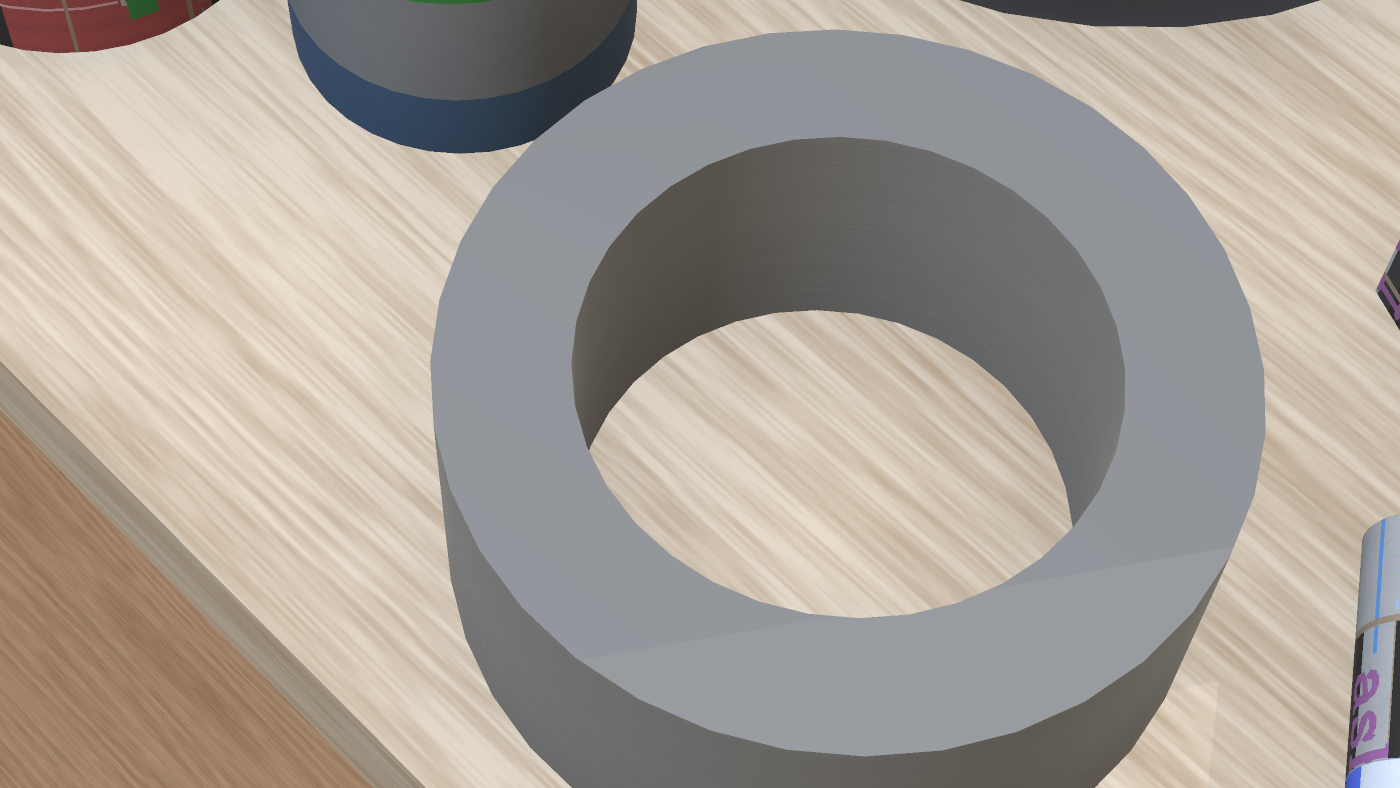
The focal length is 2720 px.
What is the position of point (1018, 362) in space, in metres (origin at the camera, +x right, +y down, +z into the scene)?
(0.049, -0.005, 0.418)

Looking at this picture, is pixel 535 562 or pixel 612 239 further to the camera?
pixel 612 239

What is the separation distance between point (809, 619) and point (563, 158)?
0.079 metres

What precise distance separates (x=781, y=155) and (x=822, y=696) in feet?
0.283

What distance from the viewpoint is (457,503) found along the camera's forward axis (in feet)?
1.181

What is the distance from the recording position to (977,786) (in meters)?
0.361

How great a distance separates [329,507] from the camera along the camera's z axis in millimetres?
413

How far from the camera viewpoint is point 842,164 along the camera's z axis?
39.7 centimetres

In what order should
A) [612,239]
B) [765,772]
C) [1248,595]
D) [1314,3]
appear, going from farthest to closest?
[1314,3] > [1248,595] > [612,239] > [765,772]

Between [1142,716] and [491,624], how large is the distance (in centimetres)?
9.3

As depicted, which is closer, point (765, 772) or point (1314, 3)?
point (765, 772)

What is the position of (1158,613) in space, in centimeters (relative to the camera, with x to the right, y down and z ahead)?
(6.0, 2.9, 35.5)

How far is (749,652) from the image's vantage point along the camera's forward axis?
0.351m

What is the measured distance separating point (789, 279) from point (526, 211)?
5.7cm

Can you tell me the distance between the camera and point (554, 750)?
38.6 cm

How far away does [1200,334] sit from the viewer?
1.236 ft

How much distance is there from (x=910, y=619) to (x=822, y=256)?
0.083 meters

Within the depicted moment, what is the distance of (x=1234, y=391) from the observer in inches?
14.66

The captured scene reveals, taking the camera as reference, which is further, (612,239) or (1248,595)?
(1248,595)

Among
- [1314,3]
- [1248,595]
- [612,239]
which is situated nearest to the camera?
[612,239]

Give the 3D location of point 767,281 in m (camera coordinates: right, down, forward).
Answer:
(0.010, -0.018, 0.423)

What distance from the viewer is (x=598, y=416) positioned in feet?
1.367
